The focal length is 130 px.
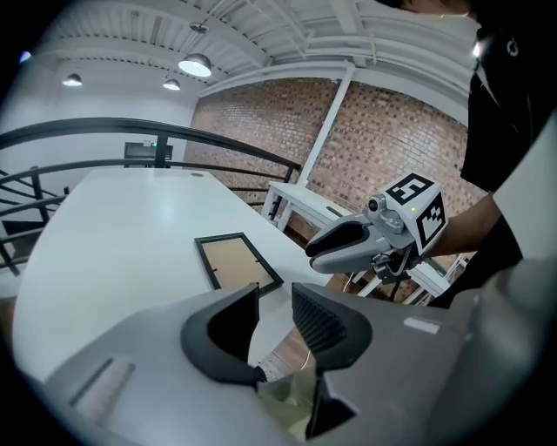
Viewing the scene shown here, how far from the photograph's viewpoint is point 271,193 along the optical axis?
1094 millimetres

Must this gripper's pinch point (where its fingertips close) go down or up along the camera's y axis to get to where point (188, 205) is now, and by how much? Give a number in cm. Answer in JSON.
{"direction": "up", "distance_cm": 10.1}

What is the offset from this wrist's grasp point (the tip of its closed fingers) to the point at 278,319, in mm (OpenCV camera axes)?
(-8, 98, 65)

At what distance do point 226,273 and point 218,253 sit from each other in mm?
49

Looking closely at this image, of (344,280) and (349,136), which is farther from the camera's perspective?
(344,280)

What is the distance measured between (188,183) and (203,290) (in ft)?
1.566

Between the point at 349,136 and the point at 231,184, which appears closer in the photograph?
the point at 349,136

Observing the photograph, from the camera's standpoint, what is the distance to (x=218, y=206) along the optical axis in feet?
1.334

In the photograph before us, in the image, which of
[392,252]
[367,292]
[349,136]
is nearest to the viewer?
[392,252]

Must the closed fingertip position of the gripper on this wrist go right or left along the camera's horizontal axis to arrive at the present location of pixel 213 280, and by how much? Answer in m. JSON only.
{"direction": "left", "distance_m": 0.109}

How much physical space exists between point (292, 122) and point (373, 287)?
7.734 feet

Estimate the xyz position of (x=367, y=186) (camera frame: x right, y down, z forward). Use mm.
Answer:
(1013, -391, 1312)

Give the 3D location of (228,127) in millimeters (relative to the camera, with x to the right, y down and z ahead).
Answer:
(-1177, -2181, 2578)

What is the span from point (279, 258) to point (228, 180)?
2926 mm

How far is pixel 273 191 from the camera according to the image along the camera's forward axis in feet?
3.498

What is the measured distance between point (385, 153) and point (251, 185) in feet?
7.002

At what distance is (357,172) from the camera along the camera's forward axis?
4.440 feet

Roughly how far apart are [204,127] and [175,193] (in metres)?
4.451

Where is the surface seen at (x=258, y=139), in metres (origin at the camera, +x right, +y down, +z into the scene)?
(-0.359, -1.458, 2.125)

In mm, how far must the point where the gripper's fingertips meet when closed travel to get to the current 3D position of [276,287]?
126

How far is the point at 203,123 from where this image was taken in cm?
331.1

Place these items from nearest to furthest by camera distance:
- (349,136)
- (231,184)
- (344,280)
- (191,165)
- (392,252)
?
(392,252) → (191,165) → (349,136) → (344,280) → (231,184)

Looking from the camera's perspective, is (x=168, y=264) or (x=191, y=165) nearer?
(x=168, y=264)

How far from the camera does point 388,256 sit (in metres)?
0.134

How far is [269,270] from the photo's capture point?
0.241 metres

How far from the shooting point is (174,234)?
0.236 meters

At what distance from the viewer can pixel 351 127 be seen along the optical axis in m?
1.277
